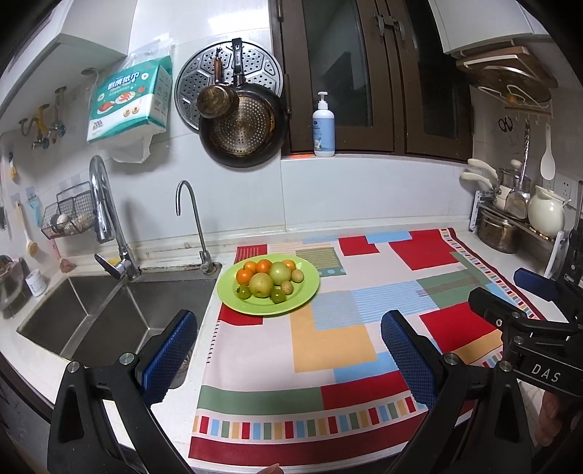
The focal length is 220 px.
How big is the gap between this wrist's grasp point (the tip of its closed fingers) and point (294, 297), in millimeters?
302

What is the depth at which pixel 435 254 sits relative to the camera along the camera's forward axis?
544 millimetres

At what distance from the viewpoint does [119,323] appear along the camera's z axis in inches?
15.93

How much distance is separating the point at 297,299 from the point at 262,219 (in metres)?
0.293

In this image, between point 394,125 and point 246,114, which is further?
point 394,125

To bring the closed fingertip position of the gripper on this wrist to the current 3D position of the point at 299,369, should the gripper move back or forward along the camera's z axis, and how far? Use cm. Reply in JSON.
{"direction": "forward", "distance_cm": 16.1}

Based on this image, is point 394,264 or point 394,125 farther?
point 394,125

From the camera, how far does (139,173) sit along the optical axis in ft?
1.753

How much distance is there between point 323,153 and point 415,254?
378mm

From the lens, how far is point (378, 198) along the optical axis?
0.623 metres

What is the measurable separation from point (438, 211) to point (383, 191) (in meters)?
0.247

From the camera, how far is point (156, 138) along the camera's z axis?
49.6cm

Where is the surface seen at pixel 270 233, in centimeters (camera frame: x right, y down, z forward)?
(-5.4, -4.0, 64.1)

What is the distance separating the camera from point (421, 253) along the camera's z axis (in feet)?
1.833

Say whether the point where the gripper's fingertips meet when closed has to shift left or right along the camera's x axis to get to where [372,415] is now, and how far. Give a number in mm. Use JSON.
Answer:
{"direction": "right", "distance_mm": 105}

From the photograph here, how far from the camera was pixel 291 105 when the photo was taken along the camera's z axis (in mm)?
549

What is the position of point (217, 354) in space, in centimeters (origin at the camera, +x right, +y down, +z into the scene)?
(-11.1, 16.6, 30.9)

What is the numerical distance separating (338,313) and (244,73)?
60.4 centimetres

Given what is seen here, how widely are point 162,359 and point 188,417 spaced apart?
245 mm

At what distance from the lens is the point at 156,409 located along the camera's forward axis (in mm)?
214

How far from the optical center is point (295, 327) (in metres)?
0.369

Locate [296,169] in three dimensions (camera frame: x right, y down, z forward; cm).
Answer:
(2.1, -20.8, 57.4)

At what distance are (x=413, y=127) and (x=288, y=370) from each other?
76.7 cm

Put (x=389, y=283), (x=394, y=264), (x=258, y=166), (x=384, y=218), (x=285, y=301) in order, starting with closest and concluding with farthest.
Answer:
(x=285, y=301)
(x=389, y=283)
(x=394, y=264)
(x=258, y=166)
(x=384, y=218)

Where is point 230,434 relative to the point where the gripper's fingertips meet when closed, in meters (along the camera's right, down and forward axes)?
(-0.072, 0.194, 0.067)

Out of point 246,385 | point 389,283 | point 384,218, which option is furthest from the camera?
point 384,218
